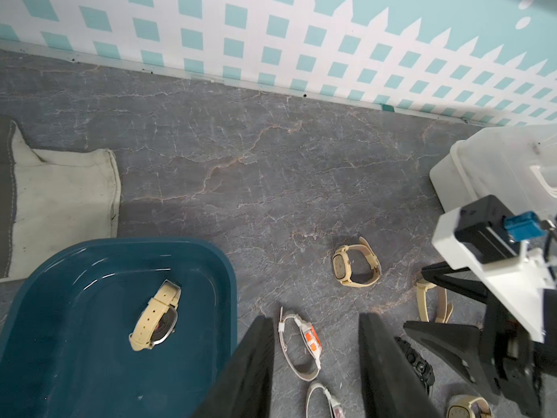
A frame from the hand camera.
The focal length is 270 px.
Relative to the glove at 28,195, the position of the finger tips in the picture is lower.
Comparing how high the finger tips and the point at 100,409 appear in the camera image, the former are higher.
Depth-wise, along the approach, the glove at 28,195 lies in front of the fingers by 0.184 m.
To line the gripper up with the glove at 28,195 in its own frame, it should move 0.301 m left and 0.055 m down.
